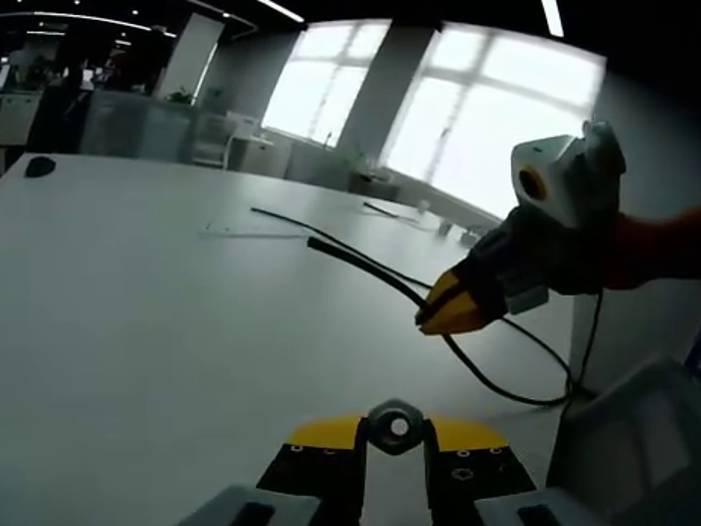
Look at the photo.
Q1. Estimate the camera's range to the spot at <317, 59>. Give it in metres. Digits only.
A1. 4.114

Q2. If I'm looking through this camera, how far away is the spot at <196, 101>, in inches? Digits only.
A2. 233.4

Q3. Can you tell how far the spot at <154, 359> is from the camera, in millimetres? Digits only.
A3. 229

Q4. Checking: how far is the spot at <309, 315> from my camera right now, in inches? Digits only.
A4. 15.5

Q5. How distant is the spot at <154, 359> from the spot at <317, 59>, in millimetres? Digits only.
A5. 5020

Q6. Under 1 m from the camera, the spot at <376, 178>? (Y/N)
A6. N.

